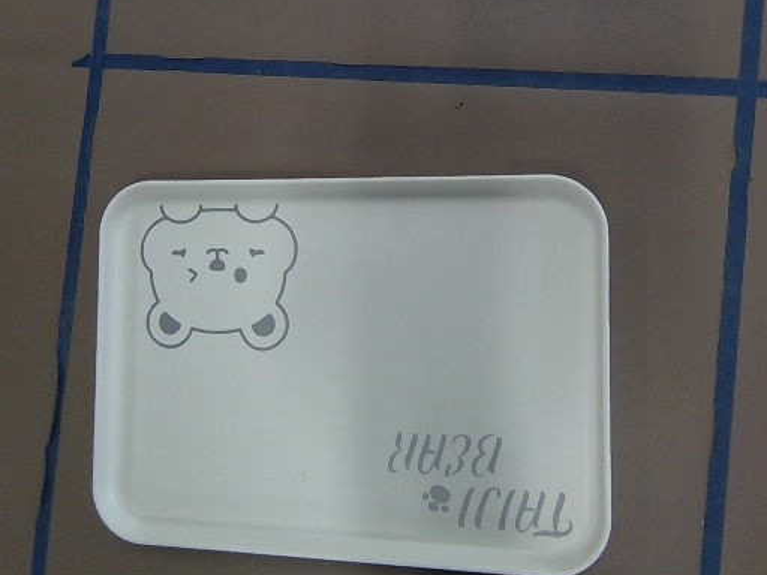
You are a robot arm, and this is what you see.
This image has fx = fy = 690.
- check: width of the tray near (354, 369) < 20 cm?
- no
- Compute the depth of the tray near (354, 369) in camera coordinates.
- Estimated at 416 mm.
